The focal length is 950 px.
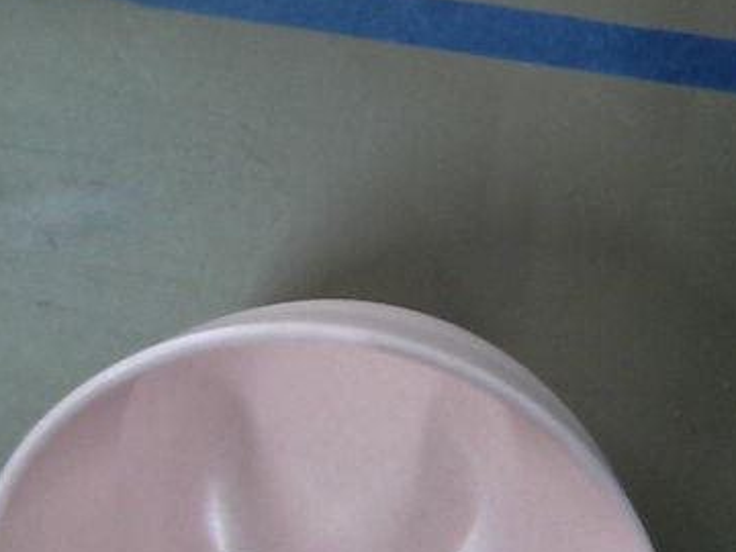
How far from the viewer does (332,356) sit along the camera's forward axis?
20.3 centimetres

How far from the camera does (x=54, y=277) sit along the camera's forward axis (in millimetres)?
215

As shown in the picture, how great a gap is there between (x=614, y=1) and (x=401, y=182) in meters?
0.06

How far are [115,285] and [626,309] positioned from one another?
110mm

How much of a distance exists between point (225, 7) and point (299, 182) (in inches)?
1.48

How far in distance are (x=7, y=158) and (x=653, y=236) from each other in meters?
0.14

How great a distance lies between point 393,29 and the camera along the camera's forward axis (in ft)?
0.61

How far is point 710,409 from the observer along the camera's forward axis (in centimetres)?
19.8

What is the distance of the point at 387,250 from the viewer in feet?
0.66

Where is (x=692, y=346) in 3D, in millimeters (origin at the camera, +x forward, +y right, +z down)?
(195, 68, 15)

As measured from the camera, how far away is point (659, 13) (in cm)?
17.6

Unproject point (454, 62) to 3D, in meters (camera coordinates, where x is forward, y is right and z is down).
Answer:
(0.186, 0.017, -0.042)

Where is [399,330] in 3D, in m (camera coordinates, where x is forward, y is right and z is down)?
(0.176, 0.006, 0.010)

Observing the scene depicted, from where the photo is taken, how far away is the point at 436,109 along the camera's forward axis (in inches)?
7.44

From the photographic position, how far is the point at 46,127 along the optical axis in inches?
8.06

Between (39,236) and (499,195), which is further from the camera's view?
(39,236)

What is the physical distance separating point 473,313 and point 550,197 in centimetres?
3.0

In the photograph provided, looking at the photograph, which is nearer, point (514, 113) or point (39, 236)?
point (514, 113)

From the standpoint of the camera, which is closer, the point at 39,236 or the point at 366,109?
the point at 366,109

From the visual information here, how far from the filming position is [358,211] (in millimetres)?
198

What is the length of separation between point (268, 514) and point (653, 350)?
0.309ft
